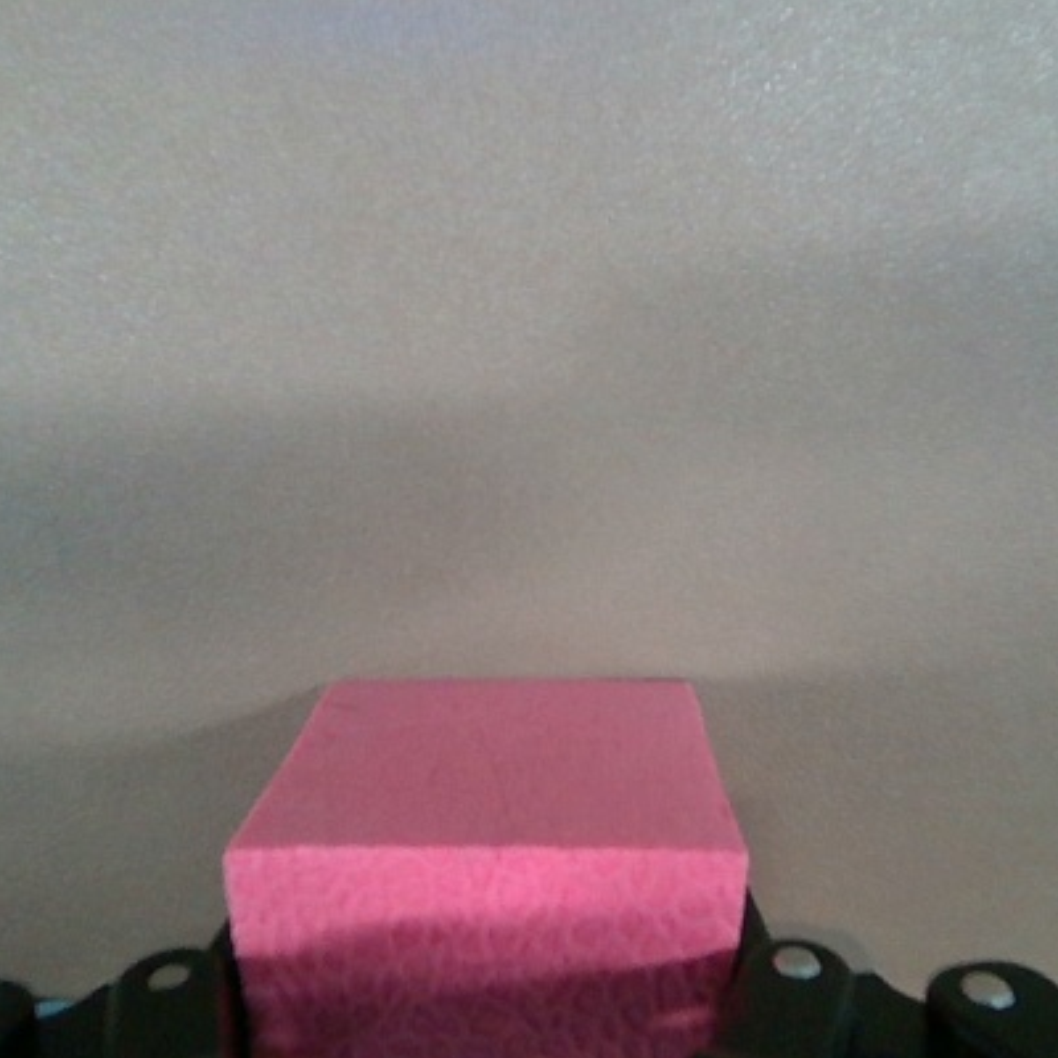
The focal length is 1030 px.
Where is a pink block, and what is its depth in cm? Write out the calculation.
Location: (482, 874)
Edges: (228, 899), (741, 899)
Span in pixels = 741 − 228 = 513 px
Physical span ≈ 5.6 cm
Distance = focal length × physical span ÷ span in pixels = 1030 × 5.6 ÷ 513 = 11.2 cm
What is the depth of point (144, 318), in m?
0.156
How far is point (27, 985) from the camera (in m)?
0.179
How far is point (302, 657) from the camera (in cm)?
16.8
